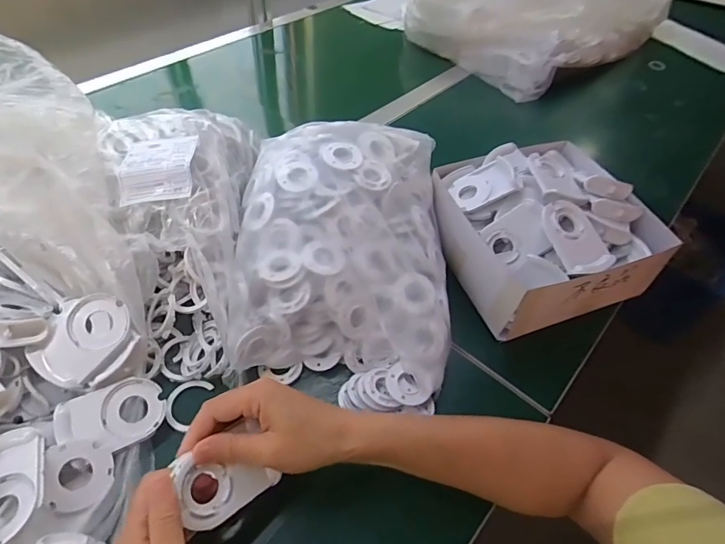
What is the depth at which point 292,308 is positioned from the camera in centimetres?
42.9

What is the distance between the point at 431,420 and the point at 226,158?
0.368 meters

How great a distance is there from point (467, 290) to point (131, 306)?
1.181ft

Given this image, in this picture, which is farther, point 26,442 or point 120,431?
point 120,431

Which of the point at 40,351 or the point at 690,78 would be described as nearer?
the point at 40,351

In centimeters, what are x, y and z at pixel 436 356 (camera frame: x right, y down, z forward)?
(7.2, 8.3, 43.8)

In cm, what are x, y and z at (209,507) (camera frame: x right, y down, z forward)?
(-11.2, 17.2, 31.9)

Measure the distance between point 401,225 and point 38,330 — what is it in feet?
1.156

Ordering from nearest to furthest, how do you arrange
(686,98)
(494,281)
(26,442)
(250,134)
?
(26,442) → (494,281) → (250,134) → (686,98)

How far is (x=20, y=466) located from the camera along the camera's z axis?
0.331 meters

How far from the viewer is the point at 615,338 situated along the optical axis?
5.189 ft

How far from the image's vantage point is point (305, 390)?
44.7 centimetres

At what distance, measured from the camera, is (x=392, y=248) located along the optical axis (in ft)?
1.522

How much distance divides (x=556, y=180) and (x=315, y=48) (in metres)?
2.289

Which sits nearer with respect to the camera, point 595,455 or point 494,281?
point 595,455

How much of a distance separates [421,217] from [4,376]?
1.385 feet

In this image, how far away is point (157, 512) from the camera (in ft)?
0.940

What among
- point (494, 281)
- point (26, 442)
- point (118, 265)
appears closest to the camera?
point (26, 442)

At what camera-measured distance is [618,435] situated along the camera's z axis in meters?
1.750

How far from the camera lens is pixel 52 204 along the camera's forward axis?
429 mm

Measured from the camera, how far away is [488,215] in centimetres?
50.7

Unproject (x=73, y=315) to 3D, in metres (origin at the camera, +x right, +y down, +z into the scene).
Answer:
(-0.265, 0.040, 0.396)

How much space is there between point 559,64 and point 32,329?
0.902 metres
